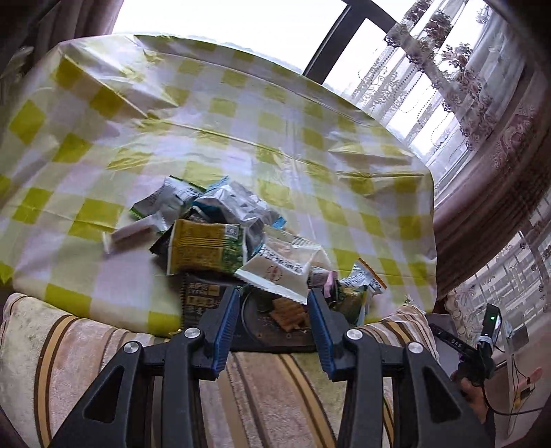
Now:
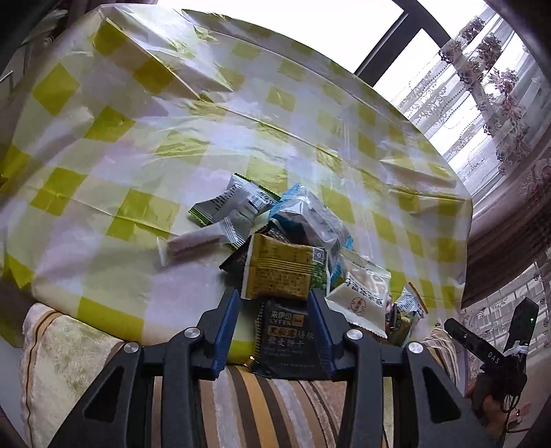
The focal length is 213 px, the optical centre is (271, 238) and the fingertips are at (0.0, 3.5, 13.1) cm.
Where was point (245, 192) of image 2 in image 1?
[172, 188]
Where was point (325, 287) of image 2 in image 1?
[241, 260]
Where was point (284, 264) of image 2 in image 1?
[198, 240]
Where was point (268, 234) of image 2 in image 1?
[188, 219]
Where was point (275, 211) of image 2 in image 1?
[196, 199]
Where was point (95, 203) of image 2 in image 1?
[60, 212]
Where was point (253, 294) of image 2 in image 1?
[175, 269]
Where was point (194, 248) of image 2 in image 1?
[130, 237]
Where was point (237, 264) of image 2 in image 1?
[164, 247]
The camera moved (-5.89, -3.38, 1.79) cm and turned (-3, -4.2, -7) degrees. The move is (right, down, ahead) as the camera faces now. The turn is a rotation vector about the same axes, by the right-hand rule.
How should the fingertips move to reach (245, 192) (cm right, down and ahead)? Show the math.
Same point in image 1: (172, 188)
Lens distortion: too large to triangulate
Estimated depth ≈ 19.5 cm
Right of the camera = (x − centre x) × depth / focal length = (245 − 271) × 19.5 / 213 = -2.4 cm
Down from the camera = (y − centre y) × depth / focal length = (192 − 238) × 19.5 / 213 = -4.2 cm
From the fingertips = (right, down, depth) − fingertips = (-2.4, -4.2, 19.5) − (0.0, 3.5, 13.1) = (-2.4, -7.7, 6.4) cm
Between the fingers? no
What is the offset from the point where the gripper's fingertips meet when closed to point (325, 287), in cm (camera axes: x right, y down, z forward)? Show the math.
Same point in image 1: (241, 260)
Lens distortion: small
Without the rotation = (241, 260) rotated by (3, 4.2, 7) degrees = (255, 246)
Parallax in x = 255 − 325 = -70 px
Pixels from centre = 255 − 271 = -16 px
Depth = (focal length × move right − pixels from centre × move ahead) / parallax = (213 × (-5.89) − (-16) × 1.79) / (-70) = (-1254.57 − (-28.64)) / (-70) = -1225.93 / (-70) = 17.5 cm
Right of the camera ≈ 4.6 cm
Down from the camera ≈ 4.2 cm
From the fingertips = (right, down, depth) − fingertips = (4.6, 4.2, 17.5) − (0.0, 3.5, 13.1) = (4.6, 0.7, 4.4) cm
Between the fingers? no
